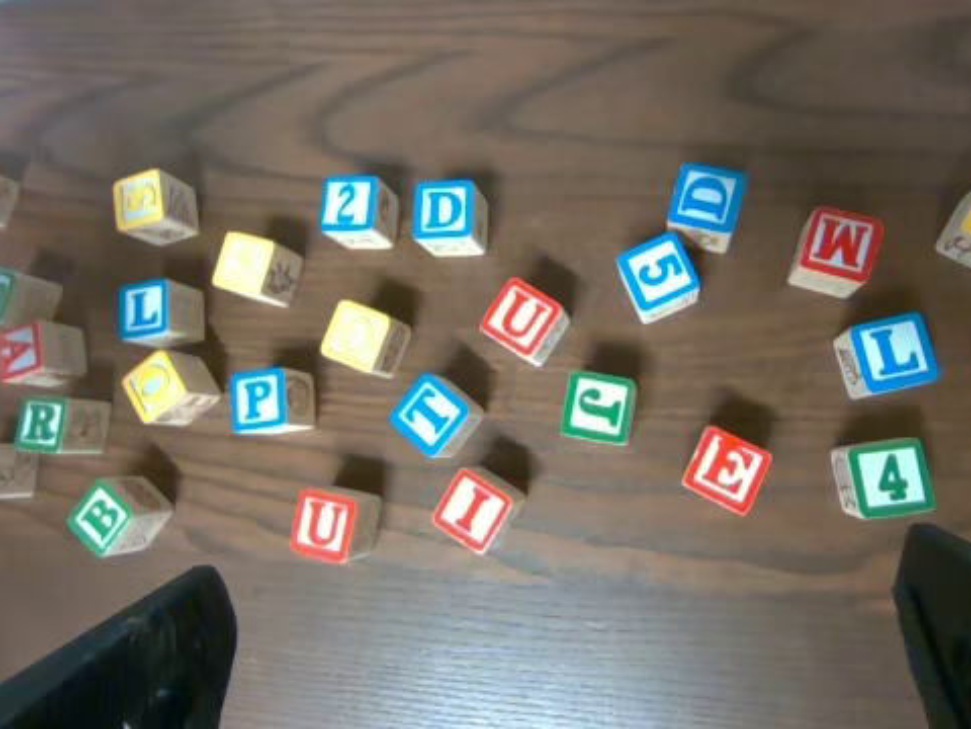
the red-lettered cube seen at (725, 474)_width (m): 0.030
the light-wood cube seen at (172, 391) compared to the red-lettered cube seen at (725, 474), nearer: red-lettered cube
